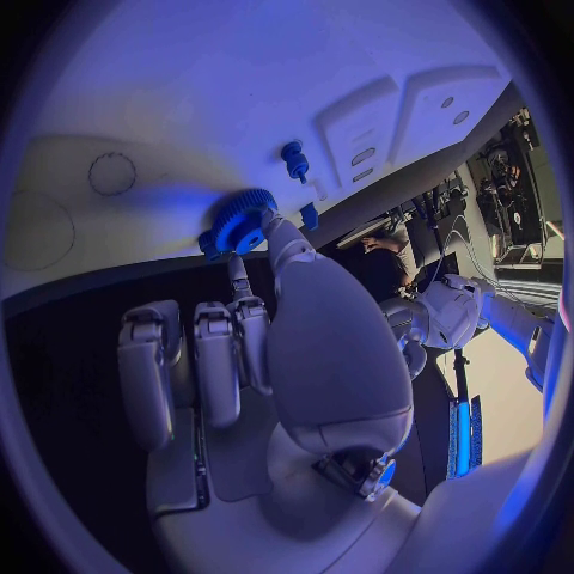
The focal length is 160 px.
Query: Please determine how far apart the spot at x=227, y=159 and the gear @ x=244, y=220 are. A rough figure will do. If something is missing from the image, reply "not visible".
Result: 2 inches
